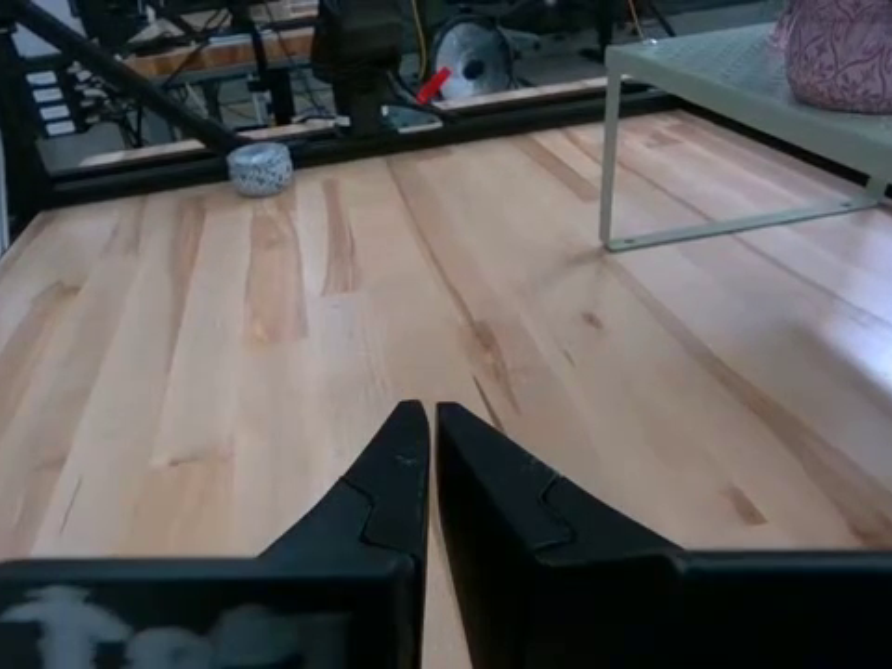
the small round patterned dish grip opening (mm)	62
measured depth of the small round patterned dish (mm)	589
